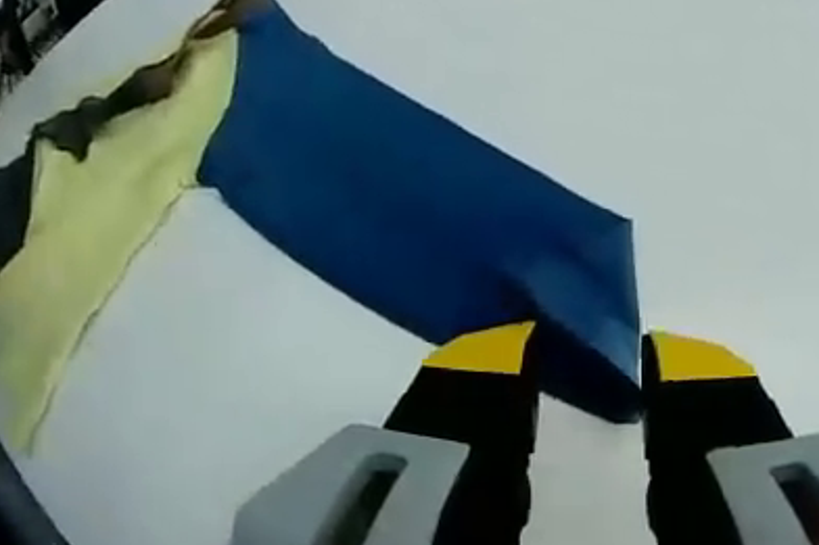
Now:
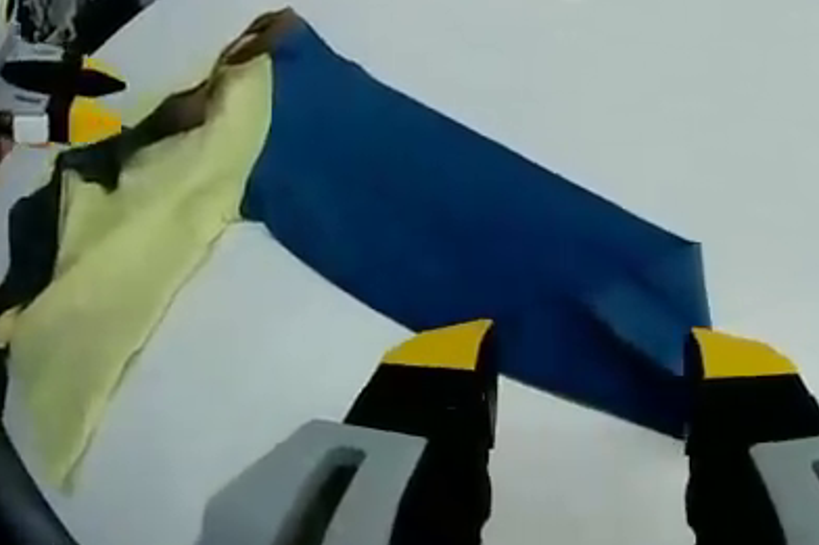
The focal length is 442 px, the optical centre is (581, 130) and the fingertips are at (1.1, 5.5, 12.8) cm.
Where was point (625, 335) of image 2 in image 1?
[557, 314]
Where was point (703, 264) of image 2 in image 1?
[633, 240]
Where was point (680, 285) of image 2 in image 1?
[610, 261]
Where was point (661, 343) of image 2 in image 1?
[592, 324]
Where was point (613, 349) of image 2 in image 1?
[545, 328]
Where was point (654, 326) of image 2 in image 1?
[586, 306]
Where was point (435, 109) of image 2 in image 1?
[391, 85]
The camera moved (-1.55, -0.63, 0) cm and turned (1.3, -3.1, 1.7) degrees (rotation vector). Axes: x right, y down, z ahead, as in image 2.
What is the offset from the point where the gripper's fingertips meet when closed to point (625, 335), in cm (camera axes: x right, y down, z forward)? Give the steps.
Same point in image 1: (557, 314)
Lens distortion: too large to triangulate
Depth by eye ≈ 16.5 cm
Right of the camera ≈ 1.8 cm
Down from the camera ≈ 8.3 cm
Offset = (right, down, depth) - fingertips = (1.8, 8.3, 16.5) - (1.1, 5.5, 12.8) = (0.7, 2.8, 3.7) cm
If I closed now, would that point be between the fingertips? no
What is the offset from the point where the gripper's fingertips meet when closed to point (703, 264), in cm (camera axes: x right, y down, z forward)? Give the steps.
Same point in image 1: (633, 240)
Lens distortion: too large to triangulate
Depth by eye ≈ 19.6 cm
Right of the camera ≈ 5.7 cm
Down from the camera ≈ 6.3 cm
Offset = (right, down, depth) - fingertips = (5.7, 6.3, 19.6) - (1.1, 5.5, 12.8) = (4.6, 0.8, 6.8) cm
If I closed now, would that point be between the fingertips? no
